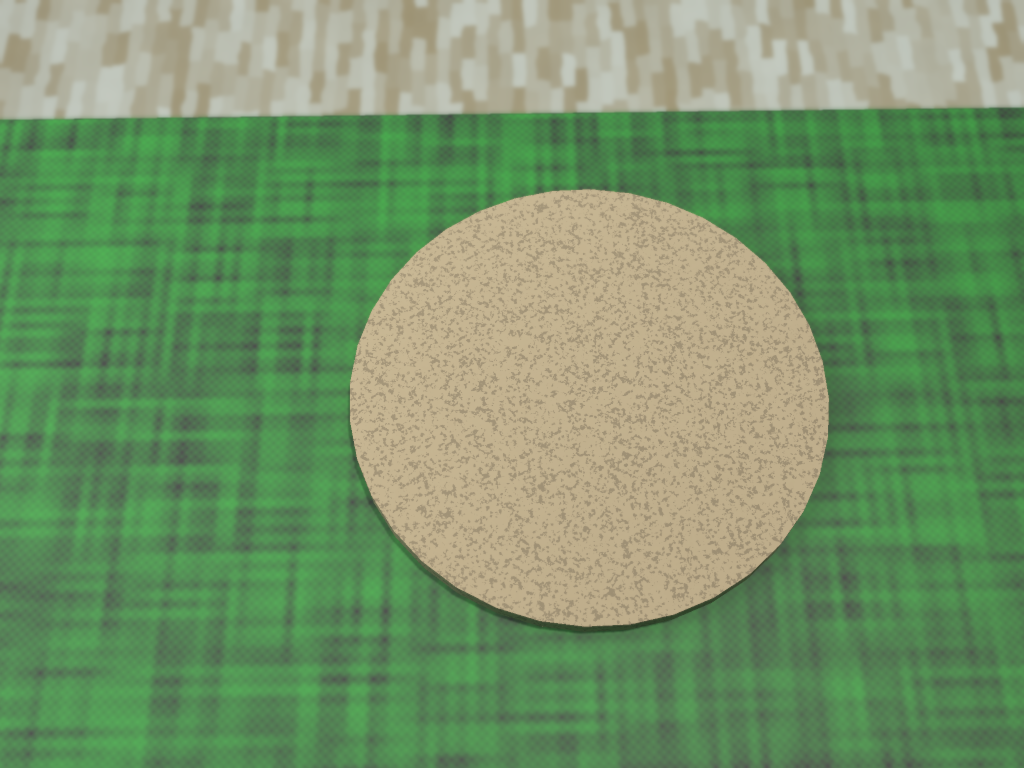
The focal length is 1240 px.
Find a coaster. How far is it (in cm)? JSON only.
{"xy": [588, 410], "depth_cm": 24.3}
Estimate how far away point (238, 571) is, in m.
0.234
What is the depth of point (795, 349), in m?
0.249
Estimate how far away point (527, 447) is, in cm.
24.0
